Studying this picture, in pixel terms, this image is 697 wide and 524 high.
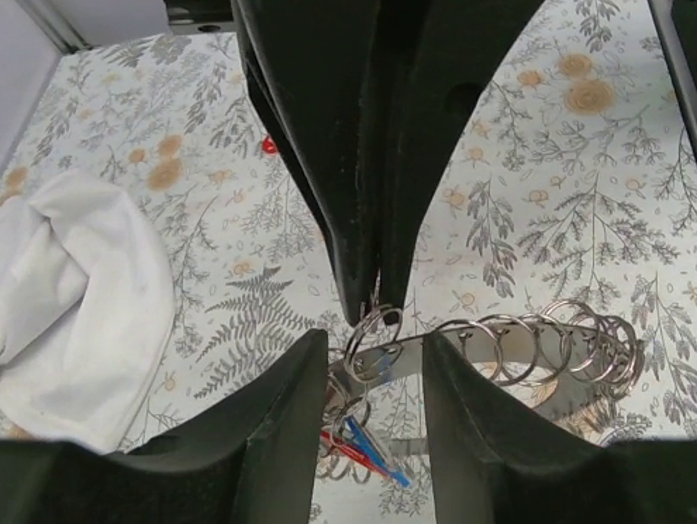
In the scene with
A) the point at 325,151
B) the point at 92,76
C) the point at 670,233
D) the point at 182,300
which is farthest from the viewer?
the point at 92,76

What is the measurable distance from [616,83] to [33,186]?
60.4cm

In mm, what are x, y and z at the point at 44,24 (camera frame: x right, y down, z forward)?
(-416, -325, 777)

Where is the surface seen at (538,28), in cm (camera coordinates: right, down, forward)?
(17.8, -21.8, 50.1)

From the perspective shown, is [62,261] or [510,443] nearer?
[510,443]

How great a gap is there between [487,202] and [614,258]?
0.339ft

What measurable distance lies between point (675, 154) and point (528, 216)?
0.117 meters

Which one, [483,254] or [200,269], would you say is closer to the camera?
[483,254]

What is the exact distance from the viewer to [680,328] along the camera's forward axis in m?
0.325

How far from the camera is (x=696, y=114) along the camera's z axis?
0.398 meters

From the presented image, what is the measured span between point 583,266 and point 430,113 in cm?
30.0

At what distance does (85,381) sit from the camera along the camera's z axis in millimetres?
437

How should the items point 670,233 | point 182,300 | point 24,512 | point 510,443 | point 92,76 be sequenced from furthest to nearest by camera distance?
point 92,76 → point 182,300 → point 670,233 → point 510,443 → point 24,512

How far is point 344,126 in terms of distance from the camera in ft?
0.347

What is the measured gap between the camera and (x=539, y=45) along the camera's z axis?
0.490m

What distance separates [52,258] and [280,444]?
0.463m

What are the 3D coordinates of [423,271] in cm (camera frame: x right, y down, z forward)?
(5.6, 0.7, 40.7)

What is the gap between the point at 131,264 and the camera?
48.3 cm

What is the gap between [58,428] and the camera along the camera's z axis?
434 mm

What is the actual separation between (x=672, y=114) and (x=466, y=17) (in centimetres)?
40.2

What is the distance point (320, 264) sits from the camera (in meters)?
0.441

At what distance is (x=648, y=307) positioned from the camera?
338mm

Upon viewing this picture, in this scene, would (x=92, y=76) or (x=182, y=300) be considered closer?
(x=182, y=300)
